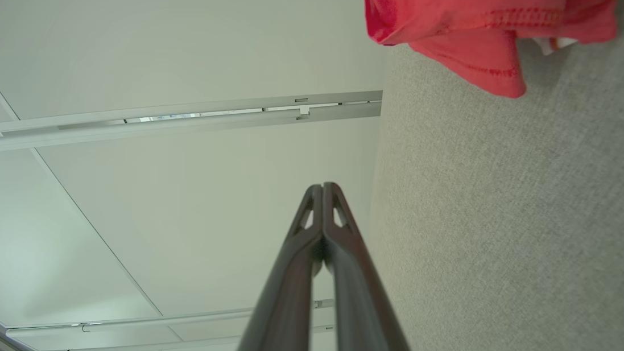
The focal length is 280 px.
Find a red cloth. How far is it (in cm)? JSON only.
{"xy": [457, 9], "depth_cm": 11.0}
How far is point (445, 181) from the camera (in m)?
0.239
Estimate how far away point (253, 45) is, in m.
0.664
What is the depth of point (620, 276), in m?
0.112
